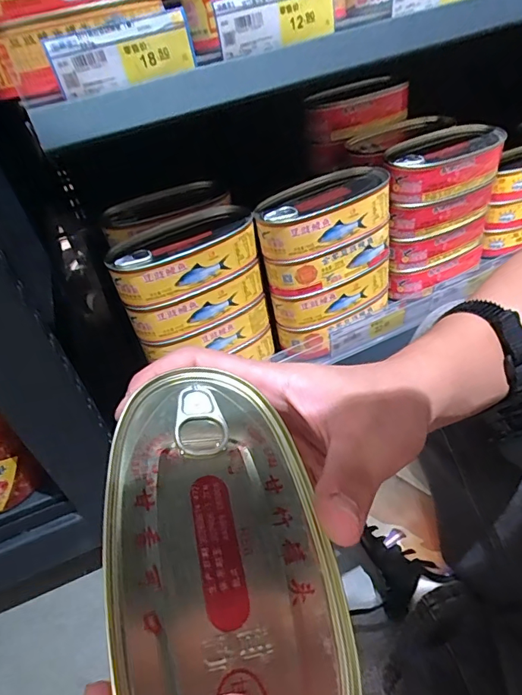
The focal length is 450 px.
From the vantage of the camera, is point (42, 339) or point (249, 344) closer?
point (42, 339)

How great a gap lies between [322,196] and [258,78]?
0.434 ft

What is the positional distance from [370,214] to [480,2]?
0.199 meters

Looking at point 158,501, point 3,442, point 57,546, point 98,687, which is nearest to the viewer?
point 98,687

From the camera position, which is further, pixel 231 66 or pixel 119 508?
pixel 231 66

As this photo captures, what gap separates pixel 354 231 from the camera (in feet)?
1.447

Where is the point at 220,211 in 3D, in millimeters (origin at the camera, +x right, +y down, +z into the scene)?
(-41, -138, 457)

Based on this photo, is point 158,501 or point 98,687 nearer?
point 98,687

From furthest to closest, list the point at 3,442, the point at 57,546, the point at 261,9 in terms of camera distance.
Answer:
1. the point at 57,546
2. the point at 3,442
3. the point at 261,9

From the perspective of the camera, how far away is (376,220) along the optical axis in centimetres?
44.7

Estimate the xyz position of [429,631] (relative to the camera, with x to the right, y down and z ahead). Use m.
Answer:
(0.136, 0.230, 0.363)

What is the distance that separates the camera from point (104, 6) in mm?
303

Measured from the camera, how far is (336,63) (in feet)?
1.204

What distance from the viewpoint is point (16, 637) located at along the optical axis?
48.6 cm

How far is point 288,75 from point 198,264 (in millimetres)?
168

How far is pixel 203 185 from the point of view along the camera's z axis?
0.526 meters

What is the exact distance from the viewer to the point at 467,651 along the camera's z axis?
1.064 feet

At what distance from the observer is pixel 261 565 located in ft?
0.492

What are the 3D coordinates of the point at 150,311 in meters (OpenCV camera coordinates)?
(-0.102, -0.033, 0.414)

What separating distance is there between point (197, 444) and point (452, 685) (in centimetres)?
29.9

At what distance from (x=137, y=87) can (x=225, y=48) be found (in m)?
0.075

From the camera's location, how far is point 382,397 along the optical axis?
20.9cm

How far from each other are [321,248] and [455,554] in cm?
30.1
